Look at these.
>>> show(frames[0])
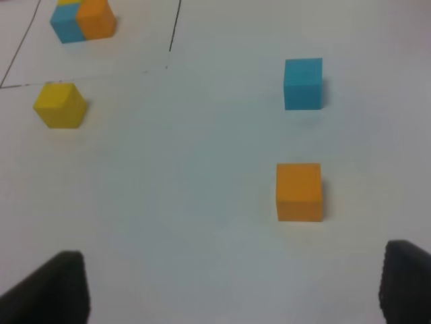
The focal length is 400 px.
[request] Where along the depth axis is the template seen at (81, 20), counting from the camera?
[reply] It's roughly 59.5 cm from the lens.
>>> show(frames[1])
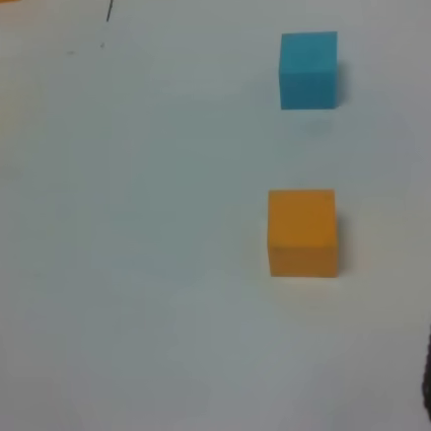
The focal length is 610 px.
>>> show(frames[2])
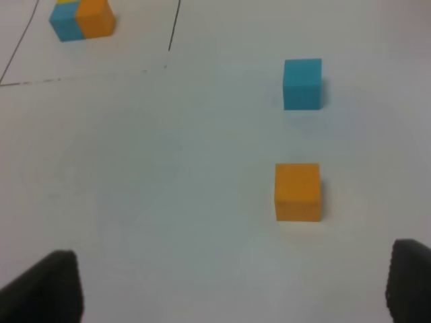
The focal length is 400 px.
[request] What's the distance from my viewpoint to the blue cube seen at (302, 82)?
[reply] The camera is 43.5 cm from the blue cube seen at (302, 82).
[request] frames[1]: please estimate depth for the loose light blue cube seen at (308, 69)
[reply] Approximately 43.4 cm.
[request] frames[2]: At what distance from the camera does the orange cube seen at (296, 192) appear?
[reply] 36.0 cm from the camera.
